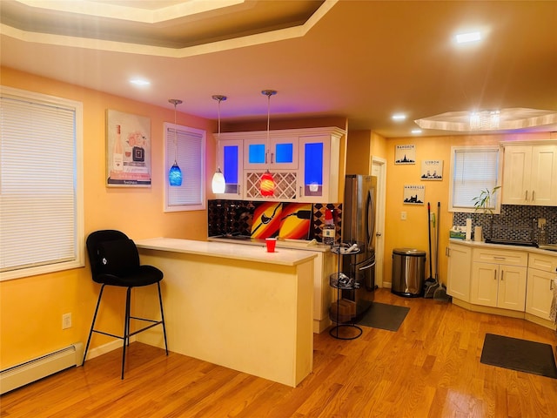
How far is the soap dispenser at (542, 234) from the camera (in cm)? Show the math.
Endpoints: (542, 221), (542, 245)
Physical size ≈ 31.6 cm
Apparent size = 245 - 221 = 24 px
Focal length ≈ 370 px
Depth = focal length · physical size / apparent size = 370 · 31.6 / 24 = 487.2 cm
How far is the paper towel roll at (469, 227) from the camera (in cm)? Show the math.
Endpoints: (468, 217), (468, 240)
Physical size ≈ 31.3 cm
Apparent size = 240 - 217 = 23 px
Depth = focal length · physical size / apparent size = 370 · 31.3 / 23 = 503.5 cm
